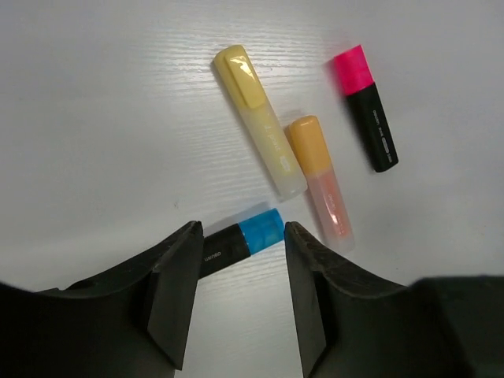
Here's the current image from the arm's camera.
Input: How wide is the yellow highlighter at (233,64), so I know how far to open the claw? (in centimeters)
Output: 2.2 cm
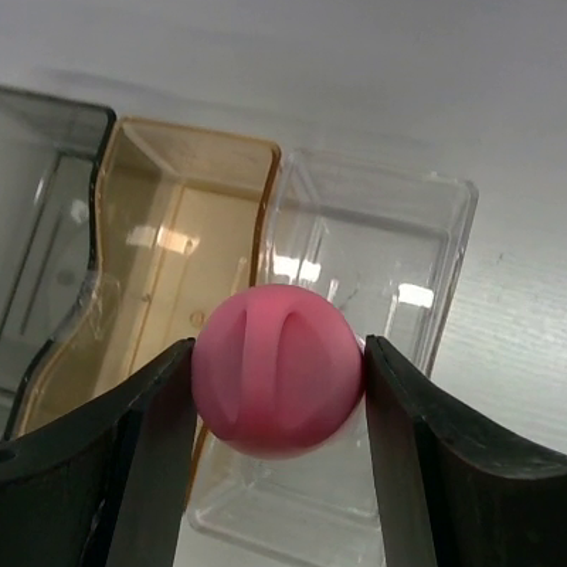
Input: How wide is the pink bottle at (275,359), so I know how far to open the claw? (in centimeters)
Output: 3.9 cm
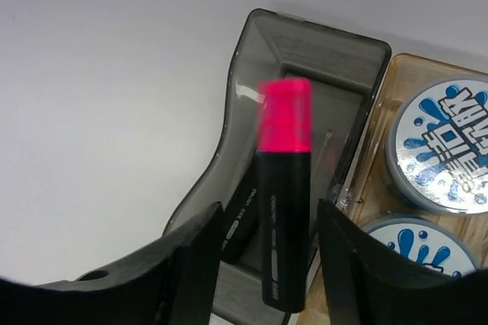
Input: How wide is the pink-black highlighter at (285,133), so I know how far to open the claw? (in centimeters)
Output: 2.1 cm
